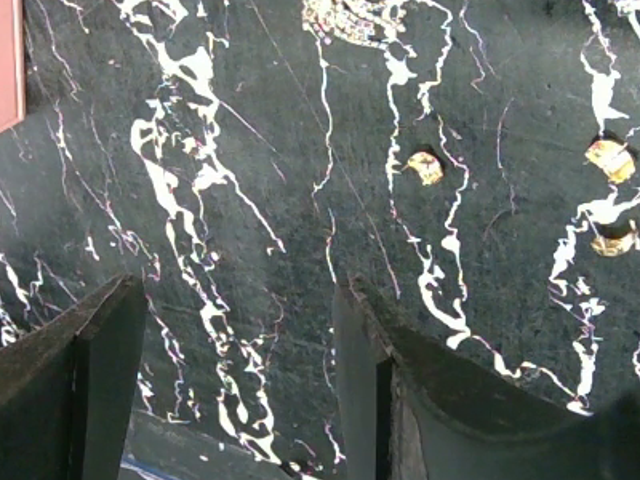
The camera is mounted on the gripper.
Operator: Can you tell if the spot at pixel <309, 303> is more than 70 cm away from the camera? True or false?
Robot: false
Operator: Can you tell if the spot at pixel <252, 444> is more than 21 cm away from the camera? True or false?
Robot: true
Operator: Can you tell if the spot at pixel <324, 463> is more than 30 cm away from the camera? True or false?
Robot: true
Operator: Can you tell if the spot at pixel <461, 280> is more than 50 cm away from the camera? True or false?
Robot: false
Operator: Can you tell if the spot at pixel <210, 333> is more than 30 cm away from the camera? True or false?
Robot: true
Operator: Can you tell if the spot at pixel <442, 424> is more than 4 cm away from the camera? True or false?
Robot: true
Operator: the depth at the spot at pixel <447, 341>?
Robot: Looks like 29.4 cm.
